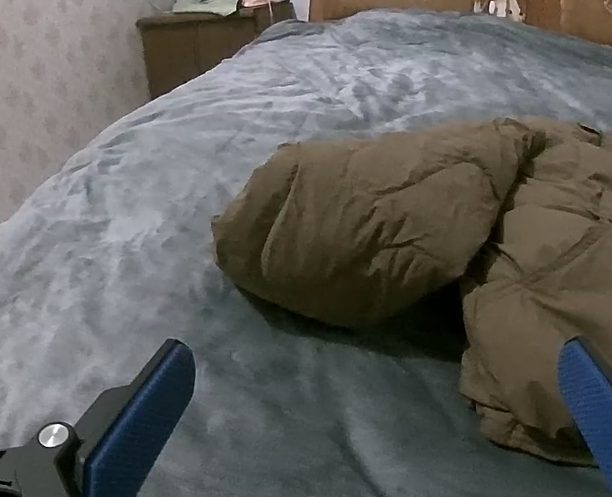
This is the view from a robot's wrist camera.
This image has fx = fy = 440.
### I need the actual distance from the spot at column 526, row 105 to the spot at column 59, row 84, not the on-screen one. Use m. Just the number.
1.66

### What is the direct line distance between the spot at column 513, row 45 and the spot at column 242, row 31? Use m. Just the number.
1.23

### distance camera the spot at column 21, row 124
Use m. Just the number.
1.33

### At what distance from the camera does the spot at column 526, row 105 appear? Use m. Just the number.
1.02

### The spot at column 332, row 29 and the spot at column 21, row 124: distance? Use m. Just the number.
1.33

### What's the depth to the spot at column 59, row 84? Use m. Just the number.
1.47

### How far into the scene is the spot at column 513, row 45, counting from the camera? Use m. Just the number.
1.45

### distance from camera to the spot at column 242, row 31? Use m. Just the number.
1.91

